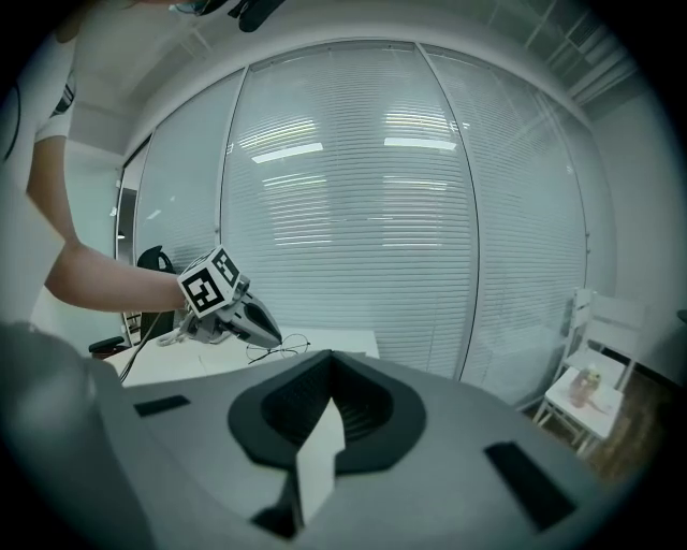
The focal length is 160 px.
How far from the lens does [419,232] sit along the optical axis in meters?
0.553

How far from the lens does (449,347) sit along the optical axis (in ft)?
1.904

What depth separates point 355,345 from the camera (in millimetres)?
485

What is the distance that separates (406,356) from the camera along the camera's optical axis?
0.606 meters

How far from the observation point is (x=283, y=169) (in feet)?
1.937

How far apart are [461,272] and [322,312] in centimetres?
56.6

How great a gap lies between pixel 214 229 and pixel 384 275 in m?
0.814

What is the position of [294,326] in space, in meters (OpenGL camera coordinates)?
(-0.195, -0.221, -0.648)

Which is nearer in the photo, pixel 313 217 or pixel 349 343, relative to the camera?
pixel 349 343

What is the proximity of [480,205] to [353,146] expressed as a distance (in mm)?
555

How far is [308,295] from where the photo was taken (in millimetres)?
628

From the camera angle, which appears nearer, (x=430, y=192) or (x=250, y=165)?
(x=430, y=192)

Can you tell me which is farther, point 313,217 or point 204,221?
point 204,221

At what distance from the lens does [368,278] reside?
23.36 inches

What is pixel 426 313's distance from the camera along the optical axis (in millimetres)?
581

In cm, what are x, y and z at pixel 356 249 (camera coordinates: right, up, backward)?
(5.7, 8.6, -58.8)

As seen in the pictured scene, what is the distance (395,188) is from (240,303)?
0.601 meters

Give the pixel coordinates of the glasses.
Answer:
(291, 346)
